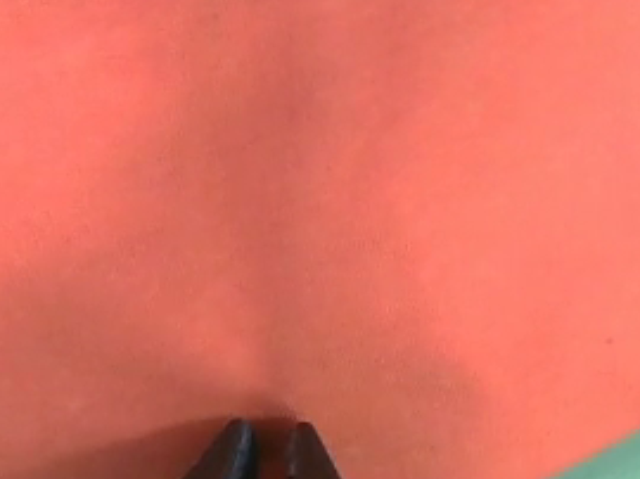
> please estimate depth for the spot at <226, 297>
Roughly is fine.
The spot at <226, 297> sits about 6 inches away.
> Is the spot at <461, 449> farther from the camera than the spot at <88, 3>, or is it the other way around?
The spot at <461, 449>.
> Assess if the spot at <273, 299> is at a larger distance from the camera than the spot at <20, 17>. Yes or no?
yes
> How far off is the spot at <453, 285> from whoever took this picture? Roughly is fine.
It's roughly 6 inches from the lens.
